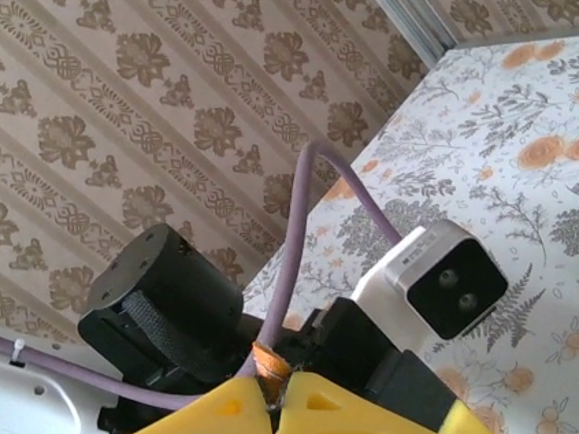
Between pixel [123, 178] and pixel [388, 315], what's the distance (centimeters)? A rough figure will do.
52 centimeters

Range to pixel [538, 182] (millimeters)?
467 millimeters

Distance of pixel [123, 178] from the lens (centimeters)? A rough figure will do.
69 centimeters

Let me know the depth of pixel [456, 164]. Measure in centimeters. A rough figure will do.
57 centimeters

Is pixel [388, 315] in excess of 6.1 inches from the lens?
yes

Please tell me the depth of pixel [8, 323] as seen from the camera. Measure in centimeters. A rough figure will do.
67 centimeters

